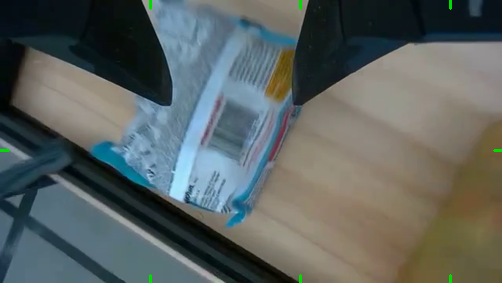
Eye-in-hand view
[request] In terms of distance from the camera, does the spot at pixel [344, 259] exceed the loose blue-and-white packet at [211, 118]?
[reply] yep
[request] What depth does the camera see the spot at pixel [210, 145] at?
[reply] roughly 0.156 m
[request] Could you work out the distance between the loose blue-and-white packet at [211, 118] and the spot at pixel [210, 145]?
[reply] roughly 0.017 m
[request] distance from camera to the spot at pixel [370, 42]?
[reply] roughly 0.056 m
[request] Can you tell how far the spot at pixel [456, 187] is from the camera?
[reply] roughly 0.165 m
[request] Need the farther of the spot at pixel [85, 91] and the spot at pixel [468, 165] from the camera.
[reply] the spot at pixel [85, 91]
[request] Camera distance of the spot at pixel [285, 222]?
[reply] roughly 0.198 m
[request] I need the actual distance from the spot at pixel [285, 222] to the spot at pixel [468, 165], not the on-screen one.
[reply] roughly 0.128 m
